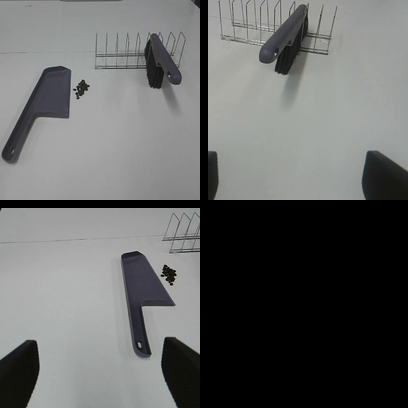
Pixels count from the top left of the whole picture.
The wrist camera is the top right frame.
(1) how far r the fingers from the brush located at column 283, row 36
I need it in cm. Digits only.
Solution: 36.6
